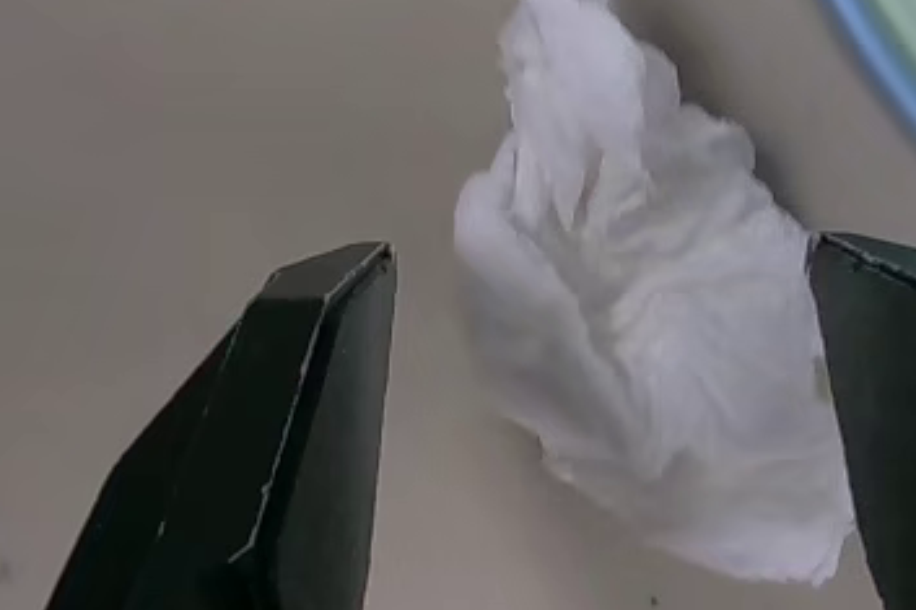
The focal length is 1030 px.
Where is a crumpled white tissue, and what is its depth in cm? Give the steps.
Position in the image: (639, 299)
Edge pixels: (459, 266), (787, 212)
Size in pixels = √((787 − 459)² + (266 − 212)²) = 332 px
True size ≈ 3.9 cm
Distance from the camera = focal length × true size ÷ size in pixels = 1030 × 3.9 ÷ 332 = 12.1 cm
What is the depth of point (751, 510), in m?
0.109
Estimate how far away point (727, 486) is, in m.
0.108
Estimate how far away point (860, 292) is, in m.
0.095
